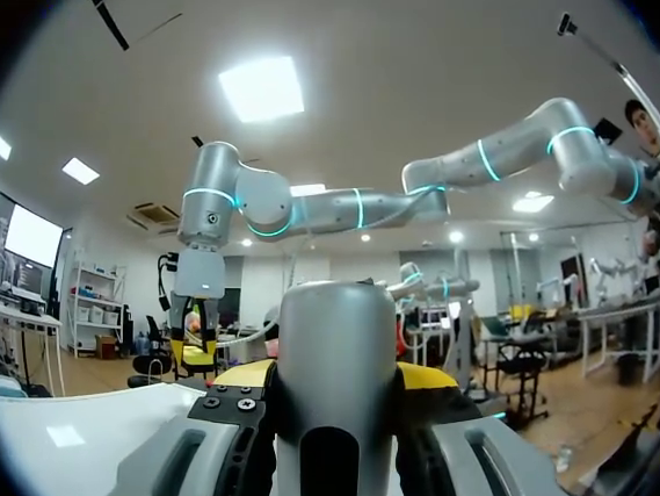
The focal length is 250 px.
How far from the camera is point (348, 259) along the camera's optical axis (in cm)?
526.8

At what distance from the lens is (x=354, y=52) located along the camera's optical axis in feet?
4.452

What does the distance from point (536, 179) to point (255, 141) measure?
360.3cm

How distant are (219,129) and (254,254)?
373.9 centimetres

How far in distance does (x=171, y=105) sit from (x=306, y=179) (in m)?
1.825

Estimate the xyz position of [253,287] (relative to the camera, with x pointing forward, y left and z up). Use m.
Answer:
(5.265, 1.717, -0.869)

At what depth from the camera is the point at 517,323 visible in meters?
3.238

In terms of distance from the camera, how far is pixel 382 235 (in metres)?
4.490

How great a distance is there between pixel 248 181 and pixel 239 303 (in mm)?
5317

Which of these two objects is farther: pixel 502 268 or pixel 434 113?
pixel 502 268

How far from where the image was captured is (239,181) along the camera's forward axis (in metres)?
0.406

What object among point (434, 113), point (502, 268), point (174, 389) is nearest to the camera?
point (174, 389)

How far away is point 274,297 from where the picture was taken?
202.71 inches

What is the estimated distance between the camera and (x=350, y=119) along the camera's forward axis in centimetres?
202.0

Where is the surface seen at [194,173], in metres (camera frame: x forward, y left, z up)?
(0.369, 0.237, 0.132)

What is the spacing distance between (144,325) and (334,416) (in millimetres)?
5835

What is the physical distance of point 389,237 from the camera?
15.033 feet

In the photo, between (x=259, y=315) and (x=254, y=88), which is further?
(x=259, y=315)

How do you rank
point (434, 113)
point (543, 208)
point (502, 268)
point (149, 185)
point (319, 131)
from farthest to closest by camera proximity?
point (502, 268) → point (543, 208) → point (149, 185) → point (319, 131) → point (434, 113)

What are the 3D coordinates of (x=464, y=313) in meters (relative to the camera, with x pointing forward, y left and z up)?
(1.744, -1.098, -0.524)

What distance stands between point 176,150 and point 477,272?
6035 mm

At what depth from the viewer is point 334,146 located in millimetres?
2391
